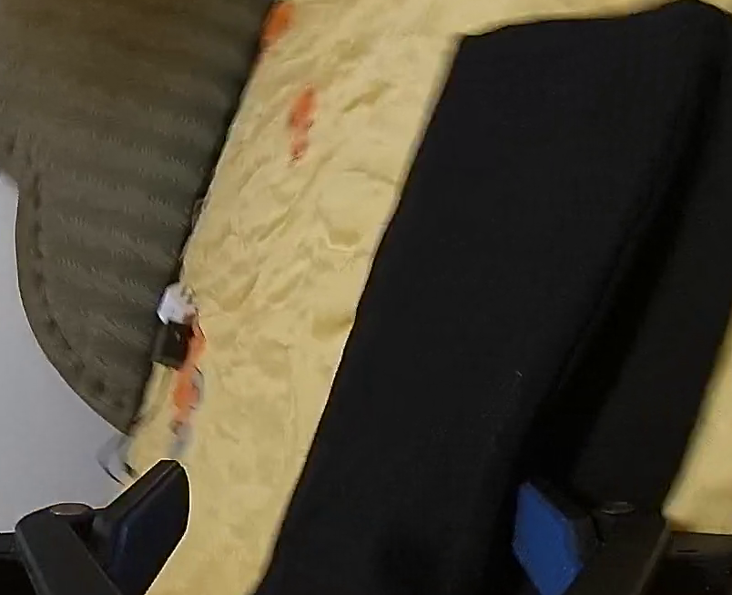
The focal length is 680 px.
- the point at column 377, row 76 distance to camera: 37.8 centimetres
- the point at column 726, row 415 camera depth: 11.9 centimetres
- the point at column 266, row 451 depth from viewpoint: 36.3 centimetres
- the point at column 293, row 254 camera range: 41.9 centimetres
